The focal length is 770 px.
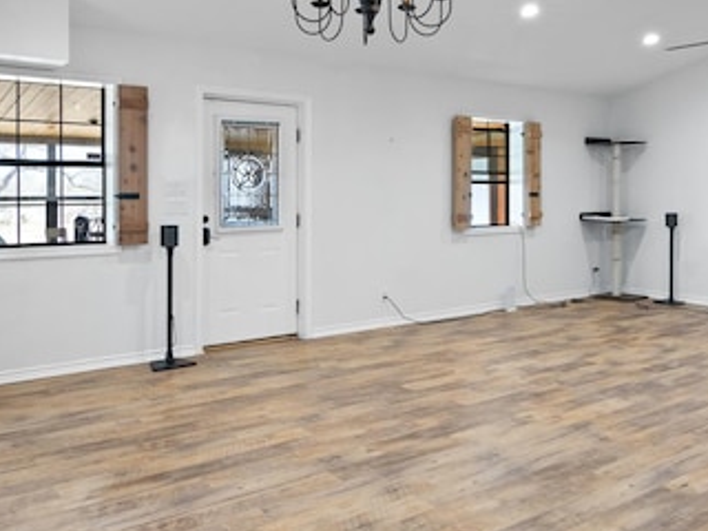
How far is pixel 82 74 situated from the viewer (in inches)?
222

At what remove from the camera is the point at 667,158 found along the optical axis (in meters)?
8.73

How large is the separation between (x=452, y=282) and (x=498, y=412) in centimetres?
333

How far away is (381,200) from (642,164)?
3663mm

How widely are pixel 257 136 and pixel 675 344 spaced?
13.0 ft

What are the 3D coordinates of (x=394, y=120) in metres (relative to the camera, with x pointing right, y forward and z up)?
(0.40, 7.31, 1.39)

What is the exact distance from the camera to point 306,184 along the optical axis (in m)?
6.80

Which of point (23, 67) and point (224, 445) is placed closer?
point (224, 445)

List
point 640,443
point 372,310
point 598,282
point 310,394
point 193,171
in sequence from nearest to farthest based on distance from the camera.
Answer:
point 640,443, point 310,394, point 193,171, point 372,310, point 598,282

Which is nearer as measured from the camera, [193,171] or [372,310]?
[193,171]

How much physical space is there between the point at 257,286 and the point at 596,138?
4748mm

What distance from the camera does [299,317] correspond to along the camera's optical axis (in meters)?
6.98

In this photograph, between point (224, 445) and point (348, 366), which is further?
point (348, 366)

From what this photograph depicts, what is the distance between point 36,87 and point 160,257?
152cm

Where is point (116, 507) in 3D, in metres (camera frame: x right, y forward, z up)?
(-0.99, 3.46, -1.00)

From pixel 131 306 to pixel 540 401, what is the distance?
3.10 m

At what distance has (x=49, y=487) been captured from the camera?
12.1 ft

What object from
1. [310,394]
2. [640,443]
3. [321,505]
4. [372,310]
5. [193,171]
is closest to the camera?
[321,505]

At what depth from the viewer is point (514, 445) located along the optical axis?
4.09 m

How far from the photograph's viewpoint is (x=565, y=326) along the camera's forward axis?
7.38 m

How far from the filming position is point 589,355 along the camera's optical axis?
20.2ft

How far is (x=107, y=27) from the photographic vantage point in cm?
566

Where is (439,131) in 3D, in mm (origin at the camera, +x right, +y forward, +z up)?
(860, 7634, 1348)
